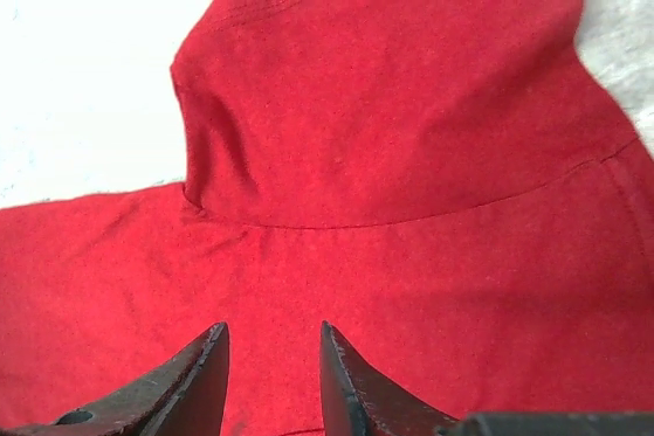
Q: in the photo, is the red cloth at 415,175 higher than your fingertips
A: Yes.
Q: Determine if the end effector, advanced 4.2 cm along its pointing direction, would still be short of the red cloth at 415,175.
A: Yes.
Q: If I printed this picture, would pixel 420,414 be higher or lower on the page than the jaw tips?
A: Pixel 420,414 is lower in the picture.
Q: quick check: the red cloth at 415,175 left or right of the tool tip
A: That's right.
